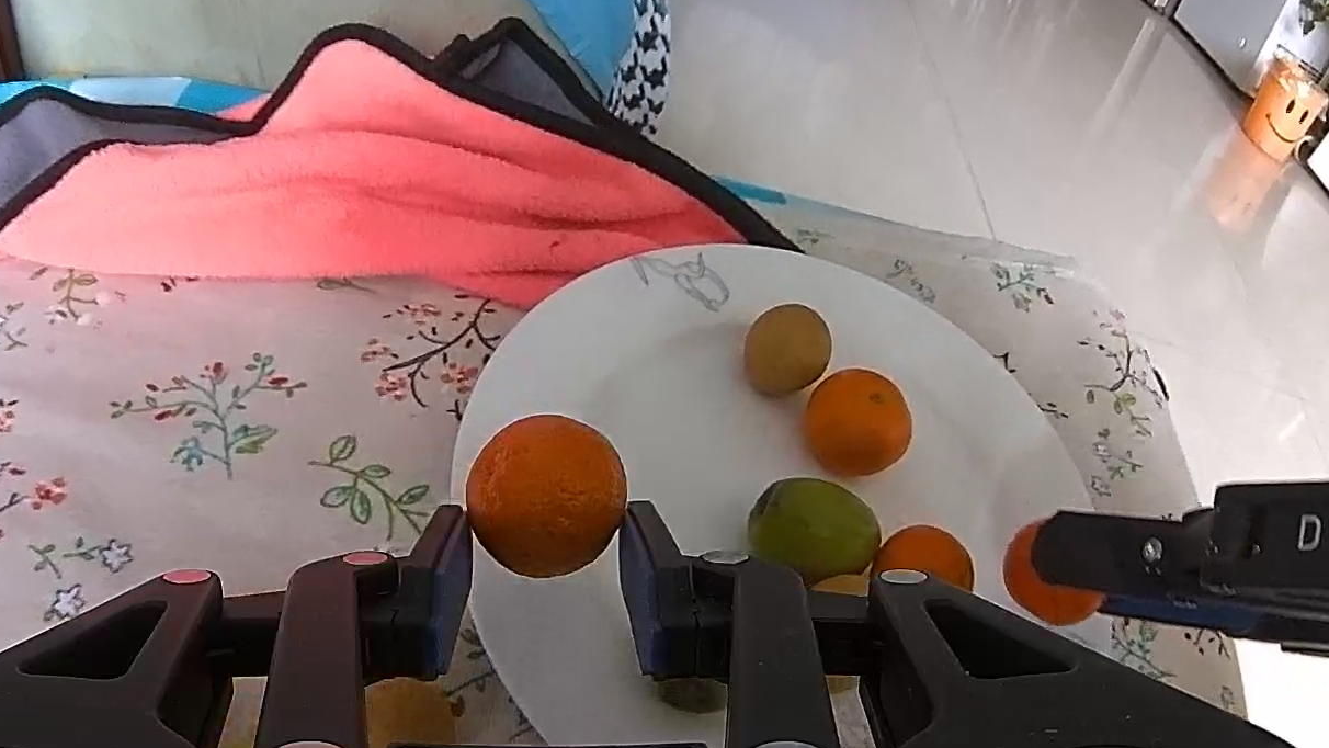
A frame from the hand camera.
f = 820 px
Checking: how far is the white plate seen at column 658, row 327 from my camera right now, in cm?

25.6 centimetres

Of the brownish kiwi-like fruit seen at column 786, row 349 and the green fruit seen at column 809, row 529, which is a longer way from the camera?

The brownish kiwi-like fruit

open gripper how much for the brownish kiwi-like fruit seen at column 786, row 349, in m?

0.030 metres

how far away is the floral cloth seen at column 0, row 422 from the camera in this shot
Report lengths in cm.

20.5 centimetres

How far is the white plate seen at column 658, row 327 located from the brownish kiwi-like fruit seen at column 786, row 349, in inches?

1.6 inches

